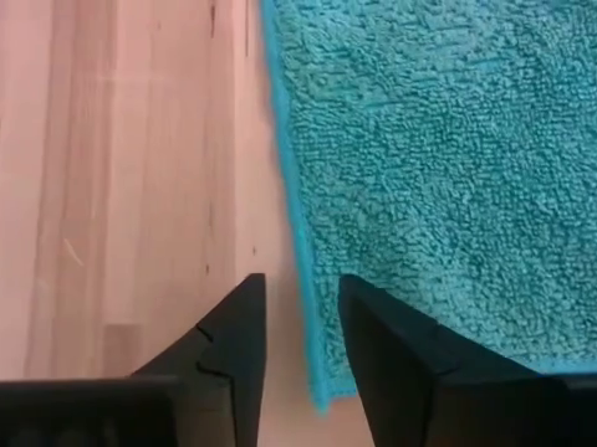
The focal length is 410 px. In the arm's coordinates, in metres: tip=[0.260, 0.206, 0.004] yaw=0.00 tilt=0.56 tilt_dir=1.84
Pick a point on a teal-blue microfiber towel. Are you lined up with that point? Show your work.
Teal-blue microfiber towel: at (476, 111)
Spot straight below the gripper: (316, 289)
Error right in the picture ≈ 0.052 m
Error up in the picture ≈ 0.056 m
Picture right, in the arm's axes = (cos(yaw), sin(yaw)) = (cos(0.00), sin(0.00)) = (1.000, 0.000)
Picture up, in the arm's axes = (-sin(yaw), cos(yaw)) = (0.000, 1.000)
Move = error right × picture right + error up × picture up = 0.052 × (1.000, 0.000) + 0.056 × (0.000, 1.000) = (0.052, 0.056) m
Goal = tip + move = (0.260, 0.206) + (0.052, 0.056) = (0.312, 0.262) m
Length of the move = √(0.052² + 0.056²) = 0.076 m
Lined up (within 0.02 m)? 0.076 ≥ 0.02, so no
